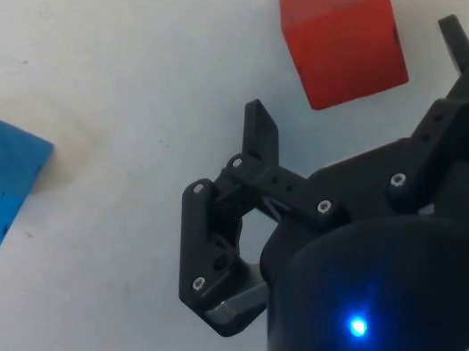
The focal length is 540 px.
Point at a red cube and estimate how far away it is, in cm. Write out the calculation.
Position in the image: (344, 29)
Edge pixels: (290, 50), (394, 16)
Apparent size = √((394 - 290)² + (50 - 16)²) = 109 px
Real size ≈ 4.7 cm
Distance from the camera = focal length · real size / apparent size = 540 · 4.7 / 109 = 23.3 cm
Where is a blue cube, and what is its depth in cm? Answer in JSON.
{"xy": [19, 169], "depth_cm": 30.5}
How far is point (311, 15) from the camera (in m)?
0.236
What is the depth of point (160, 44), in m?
0.296
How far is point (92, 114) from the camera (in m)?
0.322
